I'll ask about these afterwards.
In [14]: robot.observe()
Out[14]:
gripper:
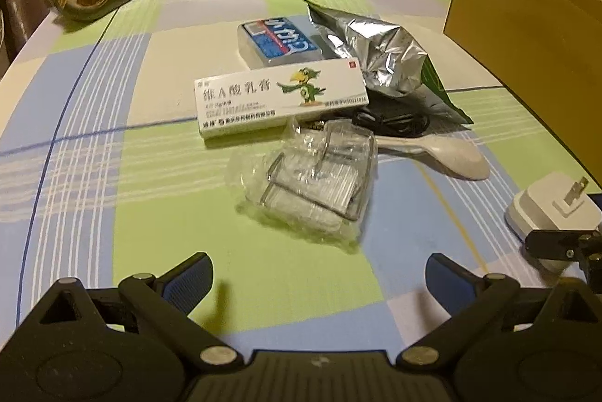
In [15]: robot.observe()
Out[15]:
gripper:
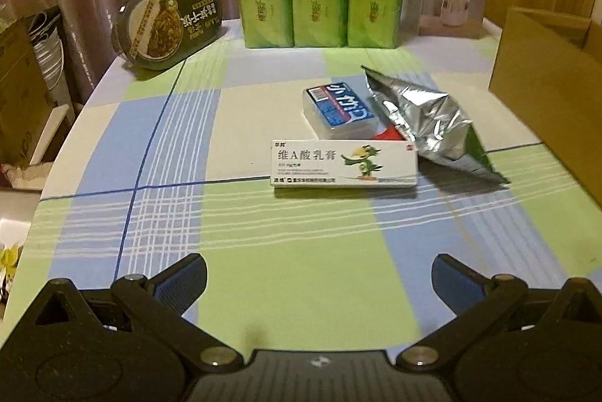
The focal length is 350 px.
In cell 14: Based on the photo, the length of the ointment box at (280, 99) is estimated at 12 centimeters.
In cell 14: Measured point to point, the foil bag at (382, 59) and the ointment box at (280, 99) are 10 centimeters apart.
